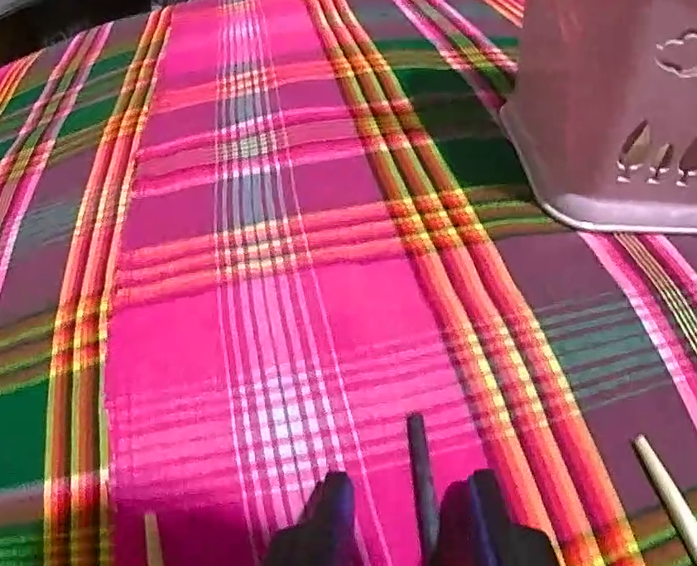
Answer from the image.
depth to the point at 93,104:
27.7 centimeters
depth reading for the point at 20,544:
11.3 centimeters
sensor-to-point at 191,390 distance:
14.4 centimeters
